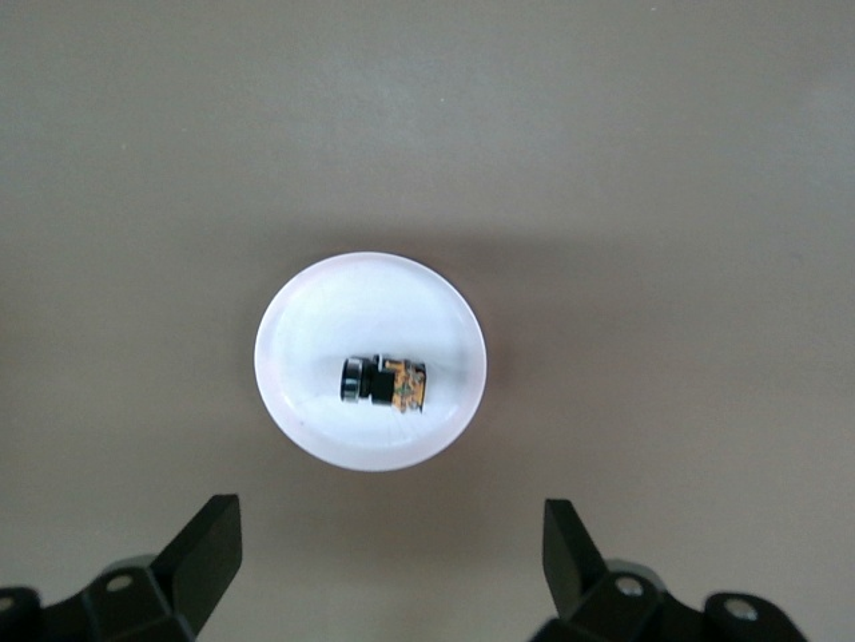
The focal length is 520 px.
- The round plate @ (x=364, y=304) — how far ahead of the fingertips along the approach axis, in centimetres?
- 25.7 centimetres
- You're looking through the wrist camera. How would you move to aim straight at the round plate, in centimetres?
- left by 4.0 centimetres; up by 4.5 centimetres
